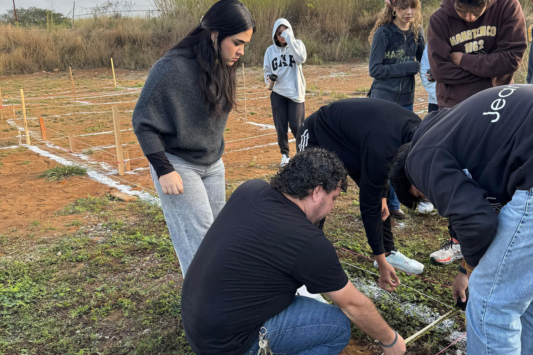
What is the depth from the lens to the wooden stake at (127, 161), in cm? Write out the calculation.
Opposite edges: (125, 150), (128, 171)
True span parallel to the image plane ≈ 31.2 cm
Apparent span = √((128 - 125)² + (171 - 150)²) = 21 px
Focal length ≈ 420 px
Depth = focal length · true span / apparent span = 420 · 31.2 / 21 = 624.0 cm
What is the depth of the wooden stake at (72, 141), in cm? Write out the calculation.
Opposite edges: (70, 133), (73, 152)
True span parallel to the image plane ≈ 31.9 cm
Apparent span = √((73 - 70)² + (152 - 133)²) = 19 px
Depth = focal length · true span / apparent span = 420 · 31.9 / 19 = 705.2 cm
